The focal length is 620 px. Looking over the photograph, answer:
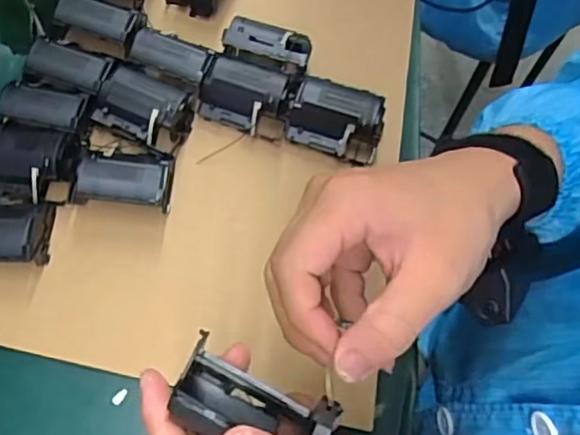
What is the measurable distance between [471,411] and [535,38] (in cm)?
55.3

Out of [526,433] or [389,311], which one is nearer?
[389,311]

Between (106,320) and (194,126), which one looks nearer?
(106,320)

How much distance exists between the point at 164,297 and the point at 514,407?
0.23m

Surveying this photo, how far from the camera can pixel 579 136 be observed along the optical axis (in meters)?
0.36

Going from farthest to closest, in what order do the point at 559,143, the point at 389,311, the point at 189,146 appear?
the point at 189,146, the point at 559,143, the point at 389,311

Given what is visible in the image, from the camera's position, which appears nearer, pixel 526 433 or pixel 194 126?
pixel 526 433

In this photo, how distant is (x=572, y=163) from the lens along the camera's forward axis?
36.5 centimetres

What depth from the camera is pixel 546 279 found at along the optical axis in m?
0.40

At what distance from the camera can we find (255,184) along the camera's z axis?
48.2 centimetres

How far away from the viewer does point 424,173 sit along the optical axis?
0.31 m

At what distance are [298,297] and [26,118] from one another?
272mm

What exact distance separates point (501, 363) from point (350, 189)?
17.9 centimetres

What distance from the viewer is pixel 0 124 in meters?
0.43

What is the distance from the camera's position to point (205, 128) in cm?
48.7

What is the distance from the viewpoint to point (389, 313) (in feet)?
0.92

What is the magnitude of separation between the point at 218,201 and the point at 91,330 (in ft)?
0.43

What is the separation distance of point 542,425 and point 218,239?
235 millimetres

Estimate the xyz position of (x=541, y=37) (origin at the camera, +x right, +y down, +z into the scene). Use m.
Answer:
(0.316, -0.235, 0.800)

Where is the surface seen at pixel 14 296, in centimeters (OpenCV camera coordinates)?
(-19.6, 5.4, 42.6)

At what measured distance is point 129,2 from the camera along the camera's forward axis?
494mm

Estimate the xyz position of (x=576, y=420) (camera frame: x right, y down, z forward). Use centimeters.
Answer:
(13.3, 9.3, 32.5)

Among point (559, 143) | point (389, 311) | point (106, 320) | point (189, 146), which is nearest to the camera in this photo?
point (389, 311)
